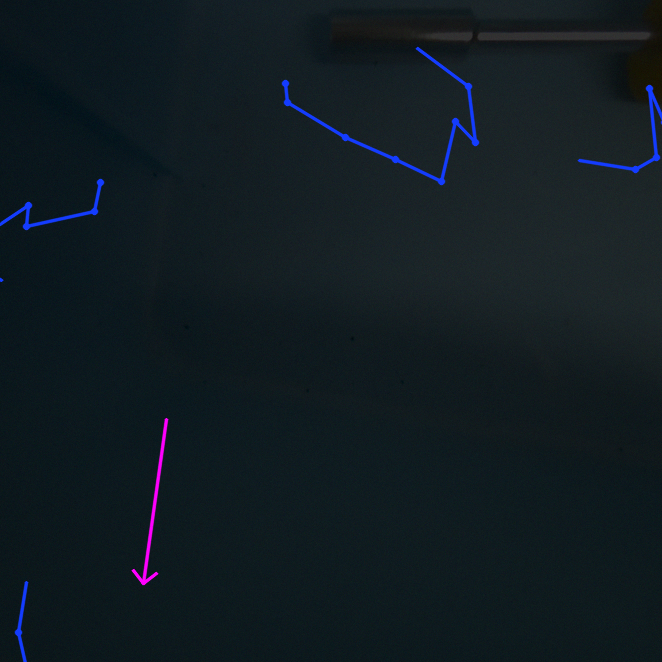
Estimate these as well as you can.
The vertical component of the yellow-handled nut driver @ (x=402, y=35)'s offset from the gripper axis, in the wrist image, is 4.1 inches up.
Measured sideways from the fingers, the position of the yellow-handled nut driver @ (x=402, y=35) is 0.4 inches right.
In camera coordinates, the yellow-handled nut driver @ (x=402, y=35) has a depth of 3.1 inches.
